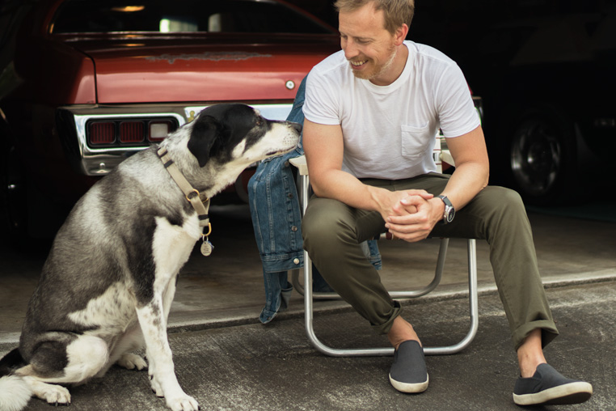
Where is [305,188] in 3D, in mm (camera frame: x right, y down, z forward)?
(-12, -70, 3317)

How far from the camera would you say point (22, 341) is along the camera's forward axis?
9.58 feet

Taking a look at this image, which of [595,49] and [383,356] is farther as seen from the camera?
[595,49]

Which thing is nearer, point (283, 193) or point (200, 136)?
point (200, 136)

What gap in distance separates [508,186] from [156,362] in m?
5.52

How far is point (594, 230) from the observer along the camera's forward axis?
5884 mm

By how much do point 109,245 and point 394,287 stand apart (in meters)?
1.95

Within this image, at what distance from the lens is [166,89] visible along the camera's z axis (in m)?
4.11

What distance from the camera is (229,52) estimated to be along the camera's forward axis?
4434 mm

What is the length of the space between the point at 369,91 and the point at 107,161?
1477mm

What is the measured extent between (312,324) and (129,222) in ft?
3.32

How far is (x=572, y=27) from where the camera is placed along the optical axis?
6778mm

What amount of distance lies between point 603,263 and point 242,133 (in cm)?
277

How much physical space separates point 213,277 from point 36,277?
3.25 ft

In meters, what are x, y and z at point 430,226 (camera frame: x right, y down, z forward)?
(0.42, 0.07, 2.85)

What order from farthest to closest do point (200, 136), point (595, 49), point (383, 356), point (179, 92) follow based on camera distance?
1. point (595, 49)
2. point (179, 92)
3. point (383, 356)
4. point (200, 136)

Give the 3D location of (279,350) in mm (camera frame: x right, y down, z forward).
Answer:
(-119, 599, 3403)

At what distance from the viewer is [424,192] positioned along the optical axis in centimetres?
289

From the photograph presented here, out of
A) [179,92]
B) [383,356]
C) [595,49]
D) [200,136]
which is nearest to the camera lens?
[200,136]

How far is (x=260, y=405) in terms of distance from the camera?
9.31 ft

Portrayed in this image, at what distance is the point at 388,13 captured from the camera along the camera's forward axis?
297 cm

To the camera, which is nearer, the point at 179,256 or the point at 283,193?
the point at 179,256

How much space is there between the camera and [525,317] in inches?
110
